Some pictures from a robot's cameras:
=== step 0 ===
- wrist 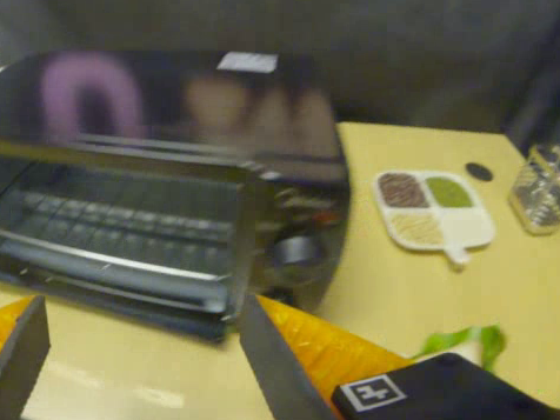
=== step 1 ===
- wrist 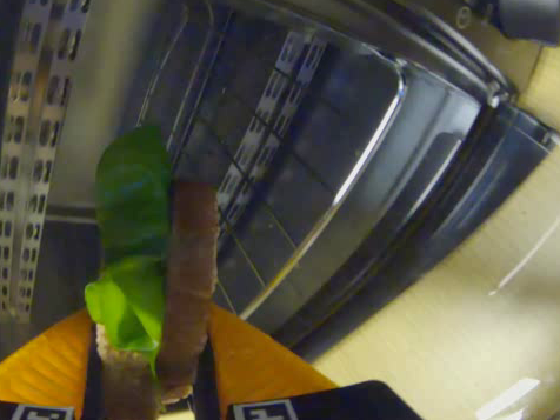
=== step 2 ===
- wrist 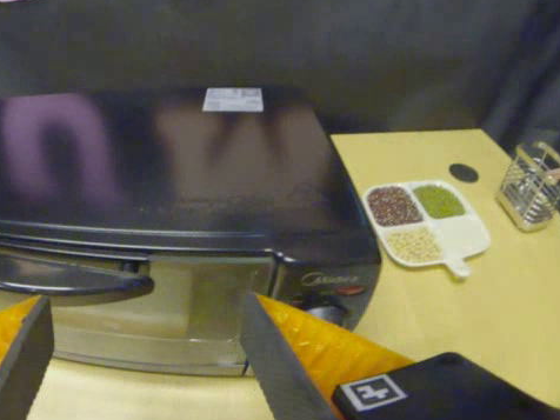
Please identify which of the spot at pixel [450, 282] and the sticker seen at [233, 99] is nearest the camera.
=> sticker seen at [233, 99]
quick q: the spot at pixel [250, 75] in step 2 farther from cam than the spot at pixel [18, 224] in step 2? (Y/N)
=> Y.
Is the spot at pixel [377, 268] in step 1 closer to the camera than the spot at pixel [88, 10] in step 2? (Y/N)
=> Y.
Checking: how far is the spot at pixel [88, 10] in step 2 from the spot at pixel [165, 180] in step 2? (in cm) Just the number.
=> 49.4
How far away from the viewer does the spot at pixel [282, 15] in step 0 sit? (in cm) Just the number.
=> 56.0
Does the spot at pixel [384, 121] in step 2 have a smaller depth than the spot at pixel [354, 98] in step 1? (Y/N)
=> N.
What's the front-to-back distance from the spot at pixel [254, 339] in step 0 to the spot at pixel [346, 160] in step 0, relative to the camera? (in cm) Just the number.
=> 7.8
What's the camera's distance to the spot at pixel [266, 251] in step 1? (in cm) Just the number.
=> 23.6
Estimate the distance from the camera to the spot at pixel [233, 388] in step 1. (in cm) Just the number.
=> 9.0
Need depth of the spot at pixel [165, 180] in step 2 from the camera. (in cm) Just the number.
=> 21.1
